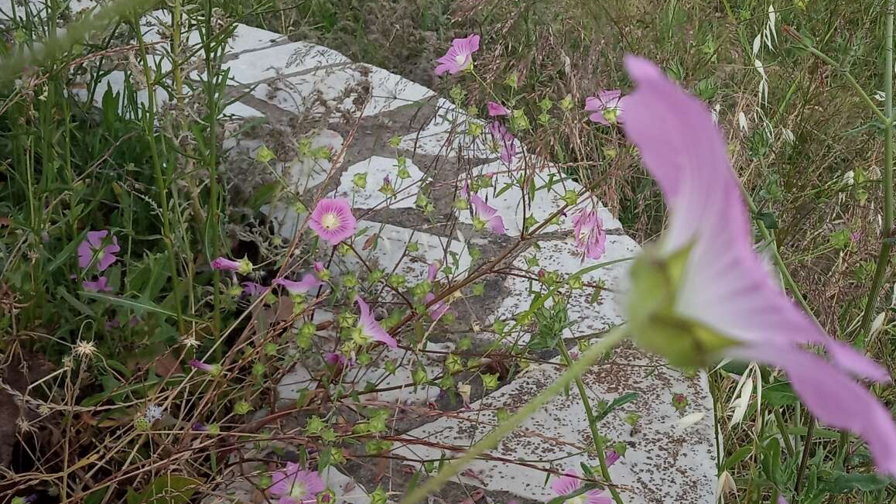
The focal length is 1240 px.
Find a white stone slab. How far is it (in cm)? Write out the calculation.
Location: (567, 440)
Edge pixels: (409, 433), (713, 449)
Span in the image = √((713 - 409)² + (449 - 433)²) = 304 px
Physical span ≈ 33.0 cm
Depth = focal length × physical span / span in the image = 1240 × 33.0 / 304 = 134.6 cm
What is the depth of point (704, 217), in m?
0.398
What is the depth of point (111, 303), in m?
1.274
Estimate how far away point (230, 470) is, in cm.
131.0
